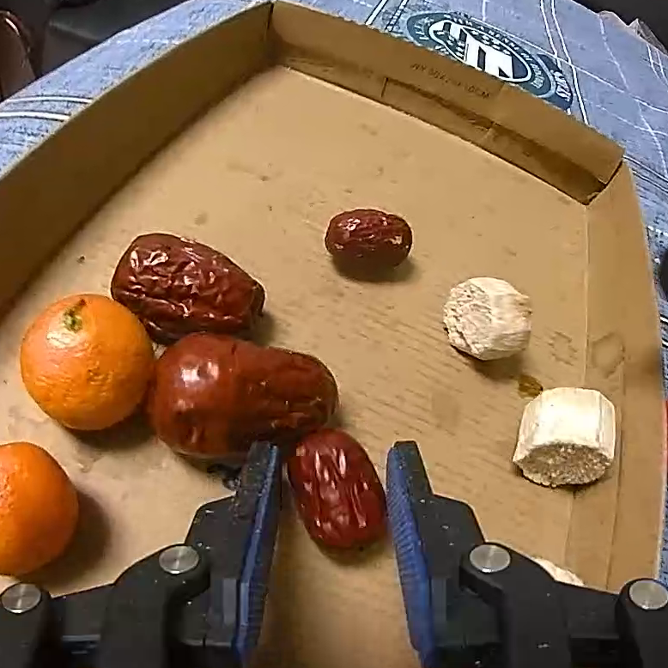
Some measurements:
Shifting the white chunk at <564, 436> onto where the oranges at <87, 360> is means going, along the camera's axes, 123 mm left, 24 mm up and 25 mm back.
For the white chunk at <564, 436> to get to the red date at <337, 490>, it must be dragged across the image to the left.
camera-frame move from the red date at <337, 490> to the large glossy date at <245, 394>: 21 mm left, 23 mm up and 0 mm back
